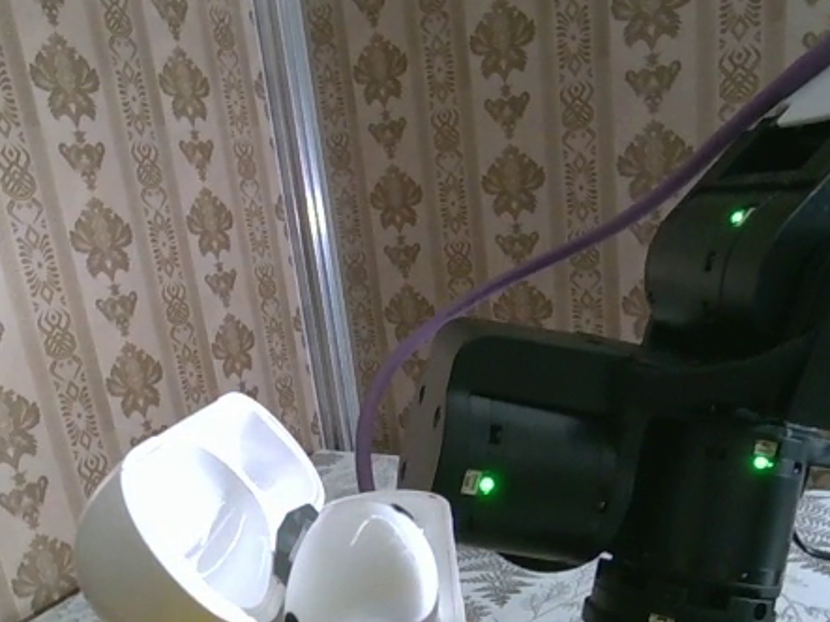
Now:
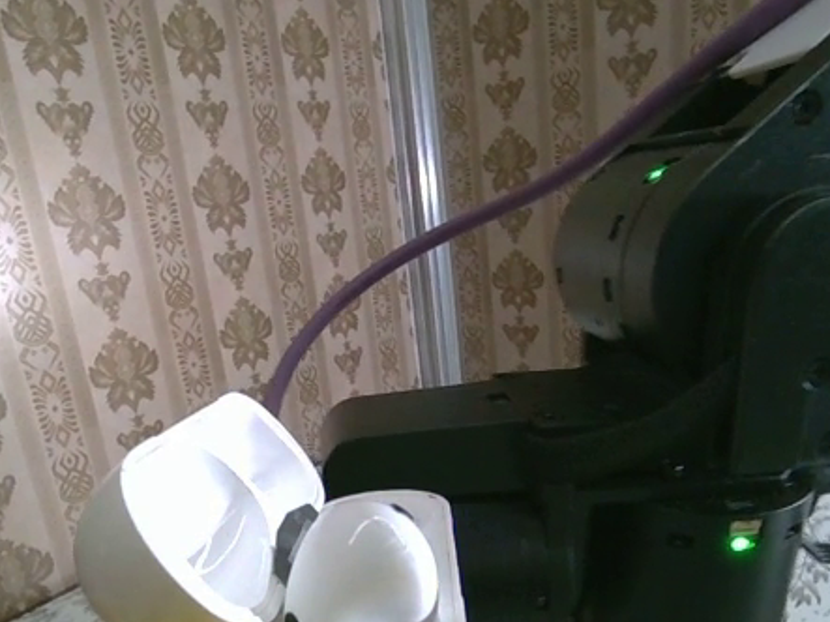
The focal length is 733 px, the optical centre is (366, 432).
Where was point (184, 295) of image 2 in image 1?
[65, 343]
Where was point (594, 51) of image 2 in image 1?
[471, 93]
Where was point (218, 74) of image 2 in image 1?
[92, 115]
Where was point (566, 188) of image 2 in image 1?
[452, 224]
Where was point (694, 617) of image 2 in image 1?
moved
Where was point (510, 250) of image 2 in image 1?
[401, 284]
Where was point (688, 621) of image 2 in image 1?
moved
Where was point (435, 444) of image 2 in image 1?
moved
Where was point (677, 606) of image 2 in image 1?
moved
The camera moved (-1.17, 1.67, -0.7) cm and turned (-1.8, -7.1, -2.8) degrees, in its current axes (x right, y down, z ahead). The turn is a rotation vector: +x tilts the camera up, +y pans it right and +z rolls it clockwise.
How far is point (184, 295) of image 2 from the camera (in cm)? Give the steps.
Match in image 1: (65, 343)
Lens distortion: small
Without the rotation = (65, 343) rotated by (1.8, 7.1, 2.8) degrees = (170, 312)
Disparity in y = 312 − 295 = 17 px
Pixels from centre = 312 − 432 = -120 px
Depth = (focal length × move down − pixels from centre × move ahead) ÷ disparity = (733 × 1.67 − (-120) × (-0.7)) ÷ 17 = (1224.11 − 84) ÷ 17 = 1140.11 ÷ 17 = 67.1 cm
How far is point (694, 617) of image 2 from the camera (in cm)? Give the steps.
Match in image 1: it moved, so can't triangulate
Depth by eye ≈ 18.2 cm
